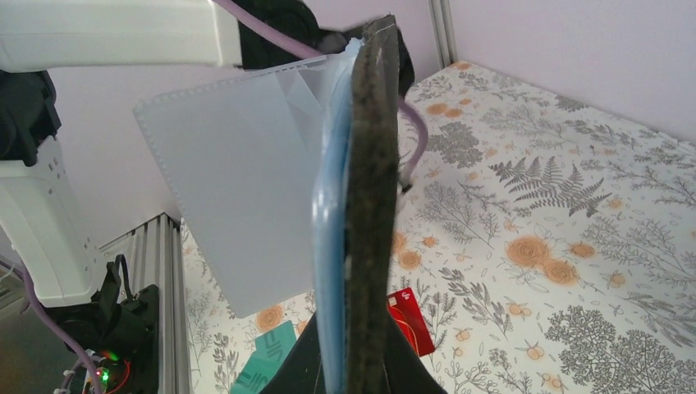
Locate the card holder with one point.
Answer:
(373, 189)

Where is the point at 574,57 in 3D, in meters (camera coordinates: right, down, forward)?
(0.347, -0.220, 0.539)

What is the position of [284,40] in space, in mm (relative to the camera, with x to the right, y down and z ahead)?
(-52, -128, 281)

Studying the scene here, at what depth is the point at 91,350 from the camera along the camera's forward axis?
17.74 inches

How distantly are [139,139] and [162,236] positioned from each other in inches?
7.62

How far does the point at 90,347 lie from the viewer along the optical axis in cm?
44.3

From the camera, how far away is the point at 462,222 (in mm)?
479

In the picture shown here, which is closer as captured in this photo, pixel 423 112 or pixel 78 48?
pixel 78 48

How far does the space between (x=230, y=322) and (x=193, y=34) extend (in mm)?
378

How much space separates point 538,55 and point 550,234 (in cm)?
34.8

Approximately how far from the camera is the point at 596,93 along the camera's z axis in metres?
0.536

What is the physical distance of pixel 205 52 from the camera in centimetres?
28.3

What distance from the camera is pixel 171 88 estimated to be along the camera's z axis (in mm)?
634

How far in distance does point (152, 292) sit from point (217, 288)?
12.9cm

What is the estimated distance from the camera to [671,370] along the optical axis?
29.8cm

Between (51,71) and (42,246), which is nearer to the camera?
(42,246)

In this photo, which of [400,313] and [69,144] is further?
[69,144]

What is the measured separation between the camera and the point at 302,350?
69 mm
